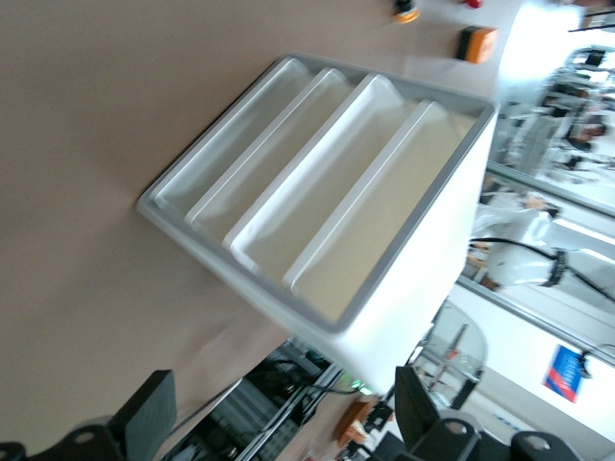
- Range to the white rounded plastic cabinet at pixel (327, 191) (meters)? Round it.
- Maybe 0.38 meters.
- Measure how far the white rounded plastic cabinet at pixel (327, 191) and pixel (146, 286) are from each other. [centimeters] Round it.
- Best guess: 28 centimeters.
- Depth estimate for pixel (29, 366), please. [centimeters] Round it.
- Close to 41 centimeters.
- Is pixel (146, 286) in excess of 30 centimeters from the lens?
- Yes.
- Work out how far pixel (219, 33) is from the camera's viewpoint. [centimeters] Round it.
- 41 centimeters or so.
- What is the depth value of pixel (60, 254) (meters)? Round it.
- Roughly 0.38 meters.
